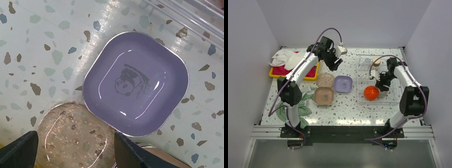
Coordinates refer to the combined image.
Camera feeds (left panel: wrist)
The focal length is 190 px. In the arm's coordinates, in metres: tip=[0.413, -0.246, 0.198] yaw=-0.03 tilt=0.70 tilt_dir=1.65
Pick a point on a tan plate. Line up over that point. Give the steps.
Tan plate: at (75, 148)
Where the gripper would land: (87, 106)
Error right in the image ≈ -0.023 m
Error up in the image ≈ -0.084 m
Image right, in the arm's axes = (cos(yaw), sin(yaw)) = (cos(-0.03), sin(-0.03)) = (1.000, -0.030)
Image up, in the arm's axes = (-sin(yaw), cos(yaw)) = (0.030, 1.000)
Move = error right × image right + error up × image up = -0.023 × (1.000, -0.030) + (-0.084) × (0.030, 1.000) = (-0.026, -0.083) m
Target = tip + move = (0.413, -0.246) + (-0.026, -0.083) = (0.387, -0.329) m
Distance to move = √((-0.026)² + (-0.083)²) = 0.087 m
Lined up before moving (within 0.02 m)? 0.087 ≥ 0.02, so no
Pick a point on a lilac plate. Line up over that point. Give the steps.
Lilac plate: at (136, 84)
Where the gripper would land: (87, 106)
Error right in the image ≈ 0.080 m
Error up in the image ≈ 0.034 m
Image right, in the arm's axes = (cos(yaw), sin(yaw)) = (cos(-0.03), sin(-0.03)) = (1.000, -0.030)
Image up, in the arm's axes = (-sin(yaw), cos(yaw)) = (0.030, 1.000)
Move = error right × image right + error up × image up = 0.080 × (1.000, -0.030) + 0.034 × (0.030, 1.000) = (0.081, 0.032) m
Target = tip + move = (0.413, -0.246) + (0.081, 0.032) = (0.494, -0.214) m
Distance to move = √(0.081² + 0.032²) = 0.087 m
Lined up before moving (within 0.02 m)? 0.087 ≥ 0.02, so no
